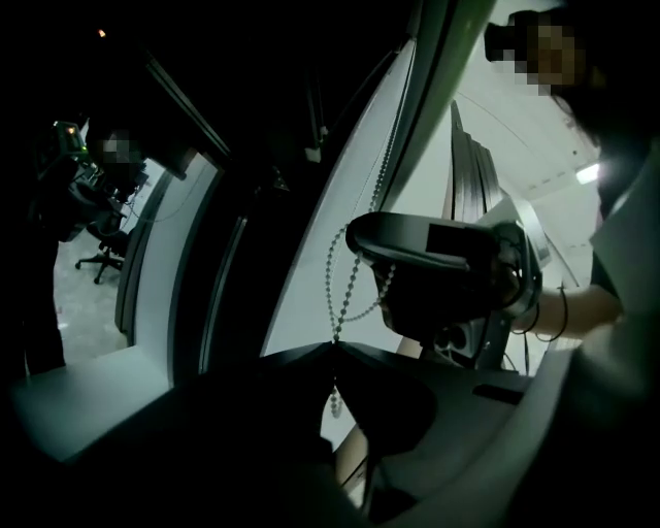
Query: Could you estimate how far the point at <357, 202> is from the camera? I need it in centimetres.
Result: 32.4
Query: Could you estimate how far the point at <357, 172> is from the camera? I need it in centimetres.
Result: 33.2
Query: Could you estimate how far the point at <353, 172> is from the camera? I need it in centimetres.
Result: 33.2
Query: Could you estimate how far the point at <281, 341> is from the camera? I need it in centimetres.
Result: 29.7
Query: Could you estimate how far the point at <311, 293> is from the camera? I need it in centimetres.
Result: 30.7
